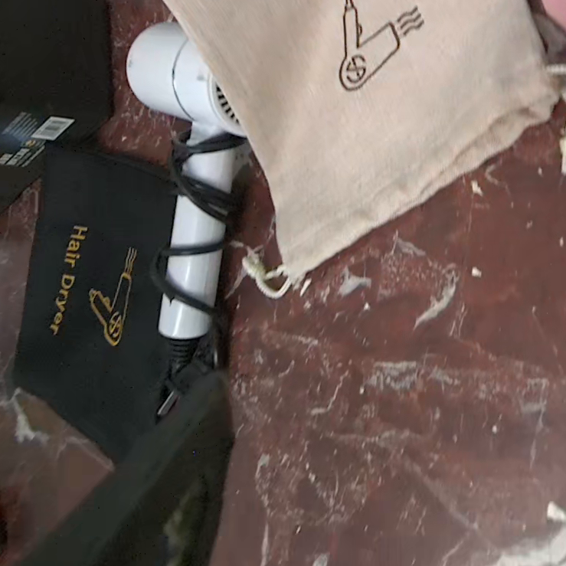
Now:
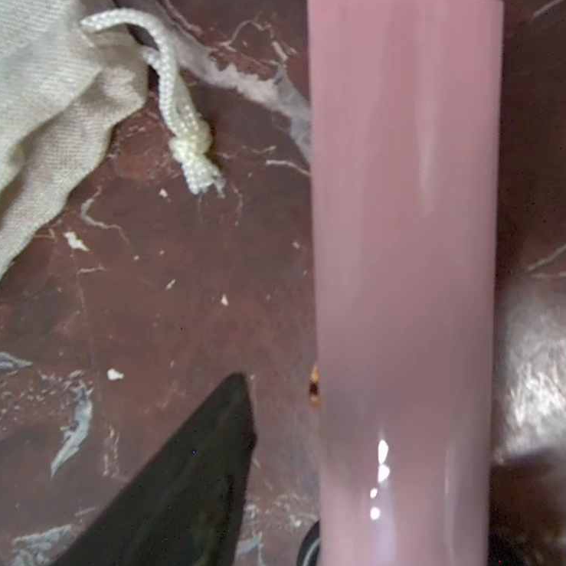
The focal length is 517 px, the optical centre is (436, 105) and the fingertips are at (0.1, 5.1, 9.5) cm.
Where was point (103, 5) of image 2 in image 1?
[547, 64]
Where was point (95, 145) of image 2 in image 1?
[514, 134]
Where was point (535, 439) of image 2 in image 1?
out of view
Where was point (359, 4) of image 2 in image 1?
out of view
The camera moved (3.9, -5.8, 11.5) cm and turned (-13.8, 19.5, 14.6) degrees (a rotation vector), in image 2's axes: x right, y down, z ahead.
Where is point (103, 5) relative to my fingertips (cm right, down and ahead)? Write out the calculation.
Same point in image 1: (547, 64)
Lens distortion: small
Corrected for the turn = (547, 64) rotated by (13.8, -19.5, -14.6) degrees = (340, -70)
Disparity in x = 340 - 103 = 237 px
Pixels from centre = 340 - 436 = -96 px
Depth = (focal length * move right - pixels from centre * move ahead) / disparity = (517 * 3.9 - (-96) * 11.5) / 237 = (2016.3 - (-1104)) / 237 = 3120.3 / 237 = 13.2 cm
Right of the camera: about -8.5 cm
Down from the camera: about -2.4 cm
Offset = (right, down, depth) - fingertips = (-8.5, -2.4, 13.2) - (0.1, 5.1, 9.5) = (-8.6, -7.5, 3.7) cm
Between the fingers? no
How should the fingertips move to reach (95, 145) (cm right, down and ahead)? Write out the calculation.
Same point in image 1: (514, 134)
Lens distortion: small
Corrected for the turn = (514, 134) rotated by (13.8, -19.5, -14.6) degrees = (326, 10)
Disparity in x = 326 - 95 = 231 px
Pixels from centre = 326 - 436 = -110 px
Depth = (focal length * move right - pixels from centre * move ahead) / disparity = (517 * 3.9 - (-110) * 11.5) / 231 = (2016.3 - (-1265)) / 231 = 3281.3 / 231 = 14.2 cm
Right of the camera = (x - centre x) * depth / focal length = (95 - 436) * 14.2 / 517 = -9.4 cm
Down from the camera = (y - centre y) * depth / focal length = (145 - 105) * 14.2 / 517 = 1.1 cm
Offset = (right, down, depth) - fingertips = (-9.4, 1.1, 14.2) - (0.1, 5.1, 9.5) = (-9.5, -4.0, 4.7) cm
Between the fingers? no
